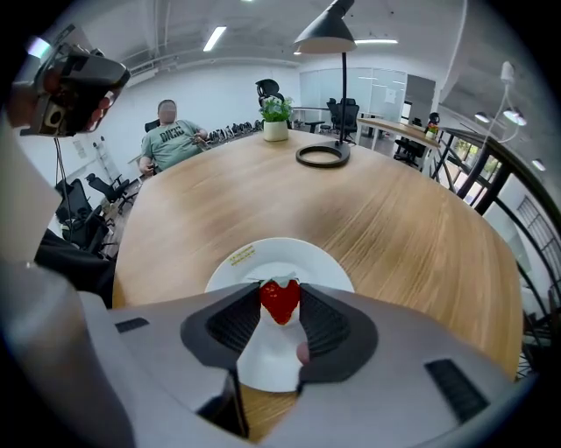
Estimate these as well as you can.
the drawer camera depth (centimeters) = not found
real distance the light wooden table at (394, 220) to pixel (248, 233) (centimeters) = 23.4
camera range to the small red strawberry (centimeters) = 10.2
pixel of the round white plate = (264, 260)
